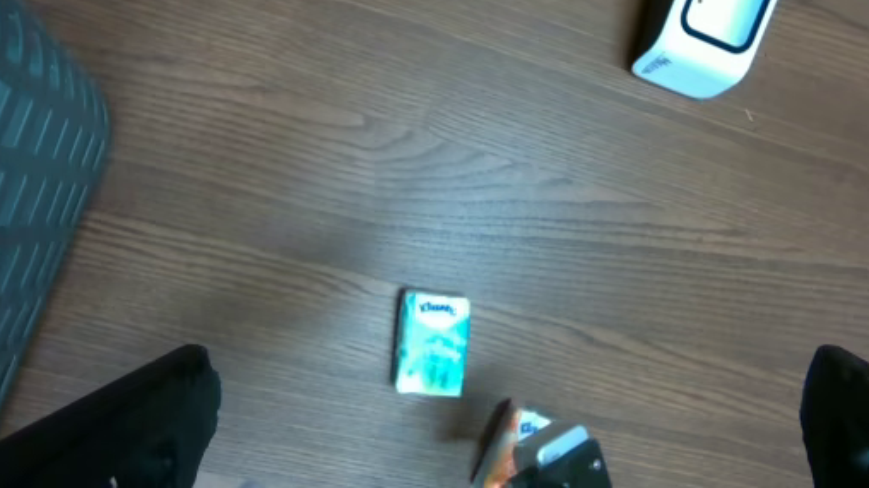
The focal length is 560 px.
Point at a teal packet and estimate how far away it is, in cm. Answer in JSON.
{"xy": [433, 334], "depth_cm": 41.8}
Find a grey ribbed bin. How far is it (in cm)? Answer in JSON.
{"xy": [23, 110], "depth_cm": 24.7}
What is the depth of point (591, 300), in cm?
48.4
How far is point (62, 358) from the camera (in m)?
0.38
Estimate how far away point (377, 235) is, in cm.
44.3
